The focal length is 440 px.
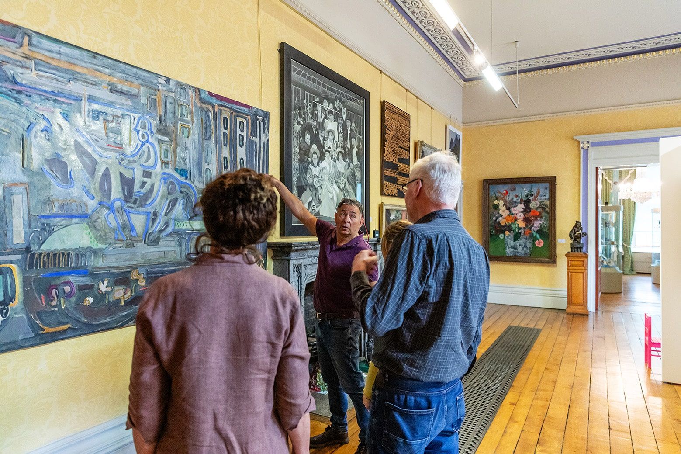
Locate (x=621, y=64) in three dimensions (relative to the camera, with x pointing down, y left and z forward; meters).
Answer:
(-3.19, -5.52, 8.53)

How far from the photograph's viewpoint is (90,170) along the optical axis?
247 cm

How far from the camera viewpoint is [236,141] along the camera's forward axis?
138 inches

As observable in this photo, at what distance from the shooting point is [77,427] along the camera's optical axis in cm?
246

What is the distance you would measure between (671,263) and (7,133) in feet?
19.5

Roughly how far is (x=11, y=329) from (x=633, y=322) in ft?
29.3

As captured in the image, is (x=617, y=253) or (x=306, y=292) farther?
(x=617, y=253)

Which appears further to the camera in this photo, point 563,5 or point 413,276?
point 563,5

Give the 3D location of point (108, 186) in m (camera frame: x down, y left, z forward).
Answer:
(-0.24, 1.37, 2.57)

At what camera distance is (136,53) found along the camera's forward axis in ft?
9.09

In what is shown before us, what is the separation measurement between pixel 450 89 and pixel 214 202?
28.6ft

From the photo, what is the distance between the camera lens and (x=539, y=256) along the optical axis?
9328 millimetres

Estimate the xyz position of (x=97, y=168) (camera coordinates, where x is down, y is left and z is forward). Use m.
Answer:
(-0.34, 1.40, 2.51)

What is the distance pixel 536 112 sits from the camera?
30.3 feet

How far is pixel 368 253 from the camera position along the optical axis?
1890 mm

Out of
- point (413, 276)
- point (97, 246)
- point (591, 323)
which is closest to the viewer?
point (413, 276)

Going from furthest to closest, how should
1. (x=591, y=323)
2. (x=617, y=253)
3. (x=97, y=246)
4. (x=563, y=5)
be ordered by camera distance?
(x=617, y=253), (x=591, y=323), (x=563, y=5), (x=97, y=246)

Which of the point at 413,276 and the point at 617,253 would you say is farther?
the point at 617,253

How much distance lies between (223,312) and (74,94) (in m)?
1.89

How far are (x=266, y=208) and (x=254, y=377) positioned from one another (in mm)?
487

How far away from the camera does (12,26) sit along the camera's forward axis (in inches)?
83.6

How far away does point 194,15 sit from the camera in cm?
320

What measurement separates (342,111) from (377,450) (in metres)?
4.06
